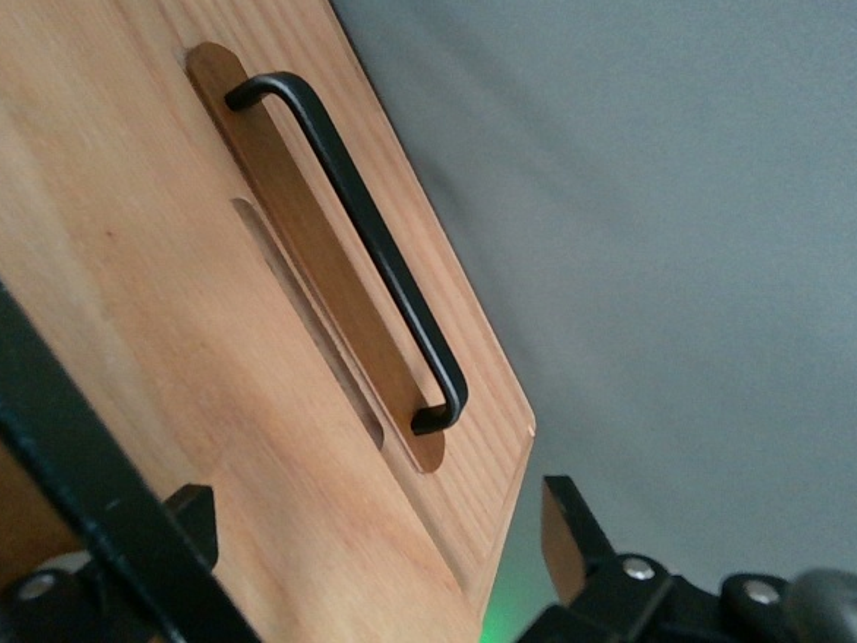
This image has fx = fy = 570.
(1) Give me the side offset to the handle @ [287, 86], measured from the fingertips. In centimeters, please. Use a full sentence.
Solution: Seen from the wrist camera, the handle @ [287, 86] is offset from the fingertips by 3.4 cm to the left.
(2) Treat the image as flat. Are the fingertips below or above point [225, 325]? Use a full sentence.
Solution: The fingertips appear below point [225, 325] in the image.
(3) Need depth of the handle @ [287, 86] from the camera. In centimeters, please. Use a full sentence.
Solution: From the viewpoint of this photo, the handle @ [287, 86] is 20.6 cm away.
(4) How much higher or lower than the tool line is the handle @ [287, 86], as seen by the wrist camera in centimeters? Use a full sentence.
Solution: The up/down move of the end effector in its own frame that lines it up with the handle @ [287, 86] is 12.1 cm up.
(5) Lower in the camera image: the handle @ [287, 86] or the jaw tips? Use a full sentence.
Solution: The jaw tips are lower in the camera image.
